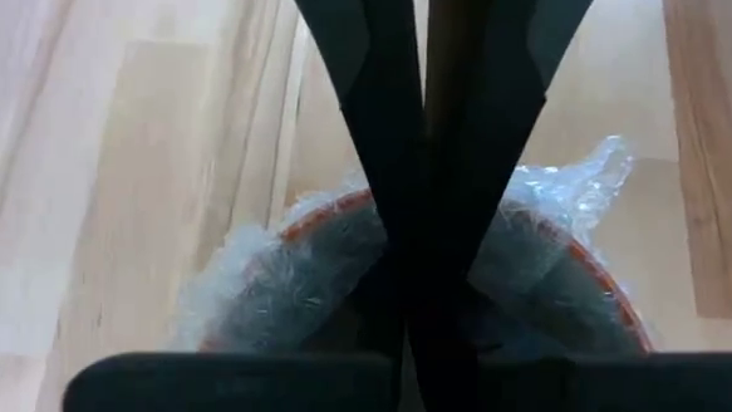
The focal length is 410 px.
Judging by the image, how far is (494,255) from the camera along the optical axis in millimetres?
90

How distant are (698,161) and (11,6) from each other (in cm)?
27.0

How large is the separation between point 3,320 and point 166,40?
0.116 meters

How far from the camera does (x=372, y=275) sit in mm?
87

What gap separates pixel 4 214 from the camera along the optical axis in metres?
0.149

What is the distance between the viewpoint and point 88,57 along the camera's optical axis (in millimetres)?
157

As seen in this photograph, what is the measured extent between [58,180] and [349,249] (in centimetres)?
12.4

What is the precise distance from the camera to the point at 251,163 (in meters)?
0.152

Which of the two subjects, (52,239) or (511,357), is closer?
(511,357)

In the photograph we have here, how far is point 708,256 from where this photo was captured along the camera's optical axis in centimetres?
14.3

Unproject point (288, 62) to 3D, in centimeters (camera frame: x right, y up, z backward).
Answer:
(-3.0, 5.5, -15.7)

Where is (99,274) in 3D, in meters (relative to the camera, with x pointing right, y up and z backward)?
(-0.094, -0.024, -0.146)

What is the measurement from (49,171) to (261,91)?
0.083m

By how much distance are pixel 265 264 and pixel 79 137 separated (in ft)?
0.363

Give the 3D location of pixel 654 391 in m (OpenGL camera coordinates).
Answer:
(0.026, -0.016, -0.035)

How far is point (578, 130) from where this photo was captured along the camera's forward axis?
0.498 ft

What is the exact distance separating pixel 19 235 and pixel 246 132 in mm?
88

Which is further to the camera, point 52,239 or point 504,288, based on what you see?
point 52,239

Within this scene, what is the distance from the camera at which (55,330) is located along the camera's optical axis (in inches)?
5.62

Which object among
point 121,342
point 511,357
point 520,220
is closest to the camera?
point 511,357

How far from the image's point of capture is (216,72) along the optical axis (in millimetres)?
156

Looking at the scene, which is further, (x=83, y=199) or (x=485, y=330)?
(x=83, y=199)

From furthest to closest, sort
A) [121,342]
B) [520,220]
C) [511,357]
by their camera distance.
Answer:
[121,342], [520,220], [511,357]
